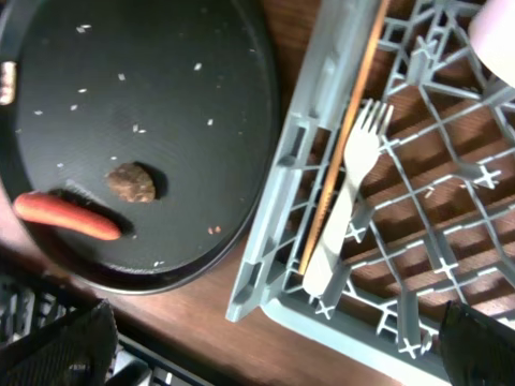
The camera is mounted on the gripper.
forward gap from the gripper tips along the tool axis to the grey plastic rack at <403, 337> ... 8.0 centimetres
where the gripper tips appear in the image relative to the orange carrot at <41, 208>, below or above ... below
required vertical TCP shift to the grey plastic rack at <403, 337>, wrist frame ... 9.3 centimetres down
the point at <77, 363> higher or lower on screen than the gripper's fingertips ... lower
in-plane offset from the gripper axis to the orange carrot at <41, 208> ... 25.7 centimetres left, then 10.0 centimetres down
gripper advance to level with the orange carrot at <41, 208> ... 25.8 centimetres
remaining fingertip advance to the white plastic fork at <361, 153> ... 17.9 centimetres
